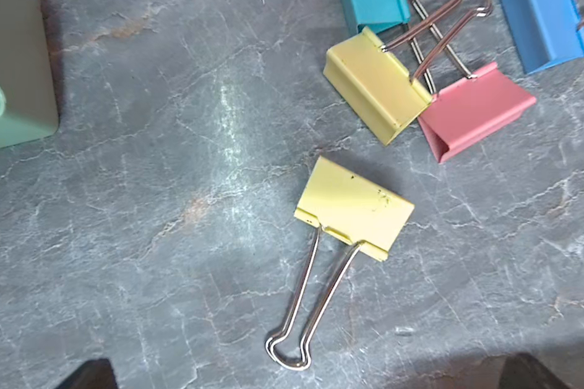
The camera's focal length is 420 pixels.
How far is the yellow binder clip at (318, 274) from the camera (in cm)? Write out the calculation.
Real size ≈ 9.7 cm
Opposite edges: (274, 360), (367, 180)
Size in the image = sqrt((367 - 274)^2 + (360 - 180)^2) = 203 px
Depth = focal length * real size / size in the image = 420 * 9.7 / 203 = 20.1 cm
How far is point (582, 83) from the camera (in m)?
0.23
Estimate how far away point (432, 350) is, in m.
0.21
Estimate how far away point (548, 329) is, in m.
0.22
